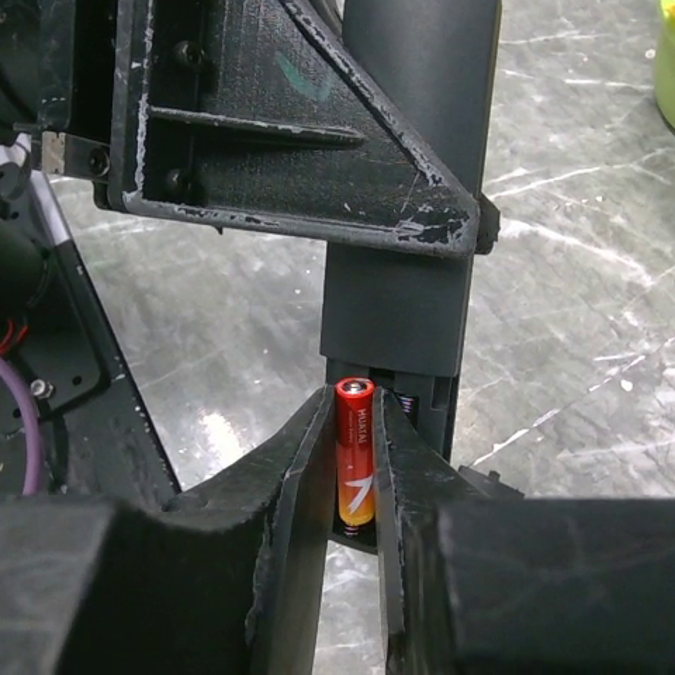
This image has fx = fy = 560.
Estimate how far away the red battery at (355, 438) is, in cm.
15.6
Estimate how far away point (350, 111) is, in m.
0.129
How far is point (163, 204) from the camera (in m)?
0.131
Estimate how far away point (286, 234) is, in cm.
13.3
